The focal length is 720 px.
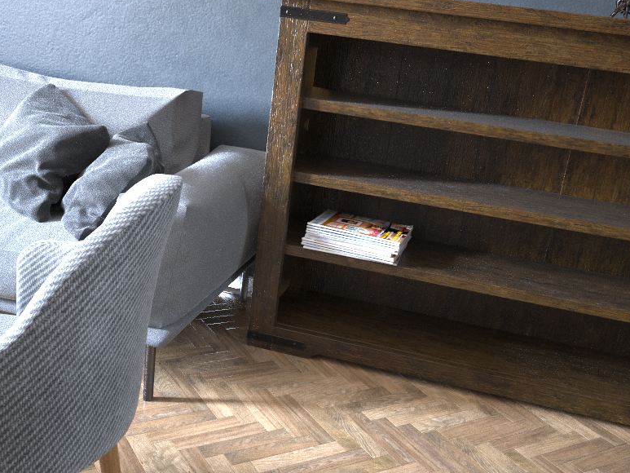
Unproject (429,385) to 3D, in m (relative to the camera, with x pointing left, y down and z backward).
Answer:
(-0.37, 0.48, -2.34)

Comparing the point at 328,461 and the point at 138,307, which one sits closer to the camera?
the point at 138,307

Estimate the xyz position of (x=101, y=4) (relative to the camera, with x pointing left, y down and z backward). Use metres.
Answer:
(0.80, -0.87, -2.70)

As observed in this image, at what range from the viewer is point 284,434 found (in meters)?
1.96

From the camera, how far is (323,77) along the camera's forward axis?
2528 mm

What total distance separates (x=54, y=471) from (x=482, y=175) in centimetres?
179

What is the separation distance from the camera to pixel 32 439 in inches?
41.4

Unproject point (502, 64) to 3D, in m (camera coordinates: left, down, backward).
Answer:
(-0.61, -0.56, -2.38)

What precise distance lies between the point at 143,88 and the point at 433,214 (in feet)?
3.64

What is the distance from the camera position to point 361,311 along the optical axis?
103 inches

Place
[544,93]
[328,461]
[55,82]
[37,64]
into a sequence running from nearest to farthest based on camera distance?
[328,461] < [544,93] < [55,82] < [37,64]

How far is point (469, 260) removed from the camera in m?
2.43

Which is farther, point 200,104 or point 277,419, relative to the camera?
point 200,104

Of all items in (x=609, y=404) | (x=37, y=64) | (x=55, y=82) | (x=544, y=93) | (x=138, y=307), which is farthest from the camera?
(x=37, y=64)

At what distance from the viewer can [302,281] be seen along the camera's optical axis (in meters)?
2.75

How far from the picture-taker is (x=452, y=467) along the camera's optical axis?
1.91 metres

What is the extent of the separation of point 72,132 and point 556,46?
1.38 m

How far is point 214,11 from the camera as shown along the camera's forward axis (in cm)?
260

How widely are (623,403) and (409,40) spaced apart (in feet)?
4.12

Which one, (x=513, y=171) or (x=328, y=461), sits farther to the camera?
(x=513, y=171)

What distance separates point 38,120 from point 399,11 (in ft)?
3.71

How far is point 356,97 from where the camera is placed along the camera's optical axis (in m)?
2.38

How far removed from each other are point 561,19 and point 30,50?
1.99 meters
